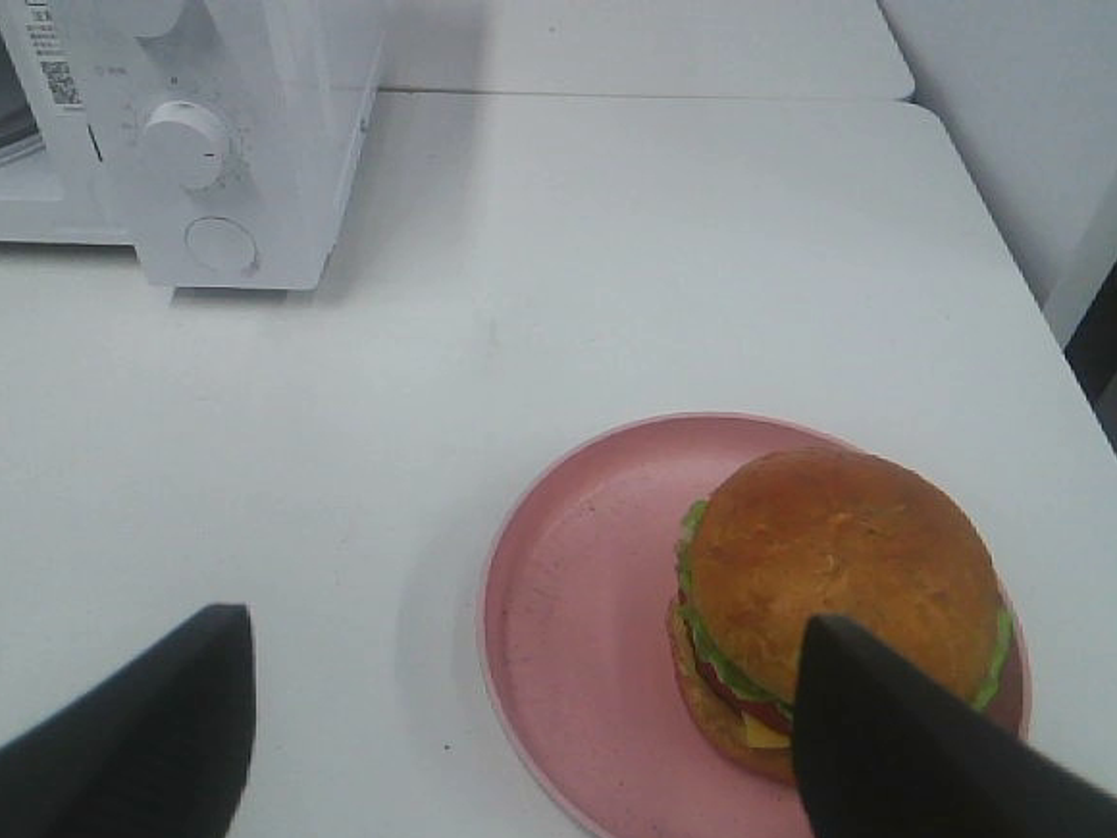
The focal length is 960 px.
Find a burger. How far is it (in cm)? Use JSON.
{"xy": [838, 586], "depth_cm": 28.2}
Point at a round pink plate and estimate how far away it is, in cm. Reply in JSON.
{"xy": [592, 636], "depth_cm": 38.9}
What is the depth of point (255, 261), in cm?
50.9
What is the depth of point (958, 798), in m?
0.084
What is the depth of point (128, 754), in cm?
8.2
